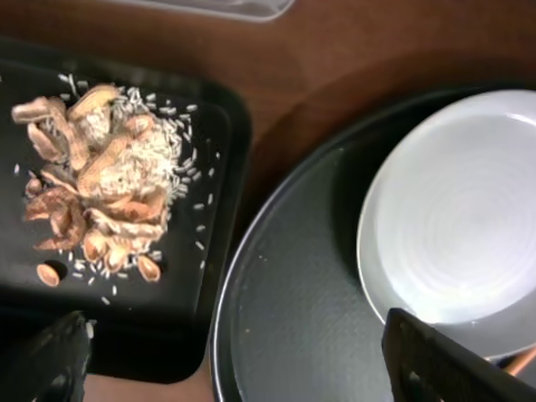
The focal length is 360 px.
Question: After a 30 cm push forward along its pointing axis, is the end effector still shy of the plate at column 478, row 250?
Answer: no

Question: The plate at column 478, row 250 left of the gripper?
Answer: no

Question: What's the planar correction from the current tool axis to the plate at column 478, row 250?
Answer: 17.8 cm to the right; 7.8 cm down

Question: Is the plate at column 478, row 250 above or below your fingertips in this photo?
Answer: above

